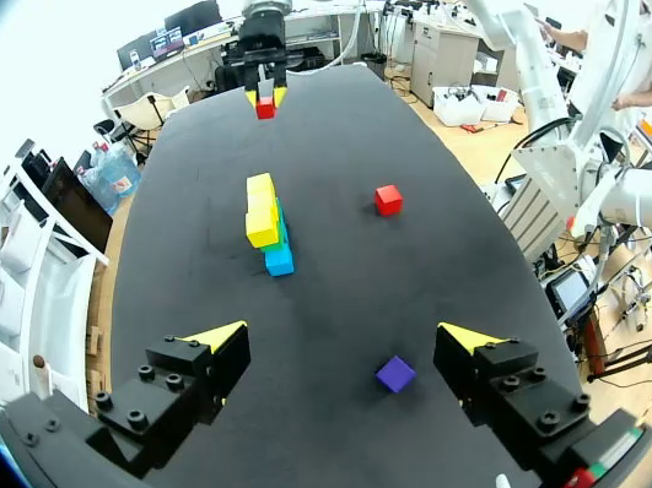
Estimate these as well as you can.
**Question:** Please identify which of pixel (384, 43) and pixel (462, 434) is nearest the camera.
**Answer:** Pixel (462, 434).

**Question:** Can you tell how far pixel (479, 109) is from the camera?
**Answer:** Approximately 1608 mm.

**Question:** Taking depth into account, what's the distance between pixel (295, 80) and pixel (462, 434)?
**Answer:** Approximately 905 mm.

**Question:** Is pixel (198, 182) or is pixel (522, 256) the farther one from the camera?
**Answer:** Pixel (198, 182).

**Question:** What's the depth to pixel (295, 80)?
**Answer:** Approximately 679 mm.

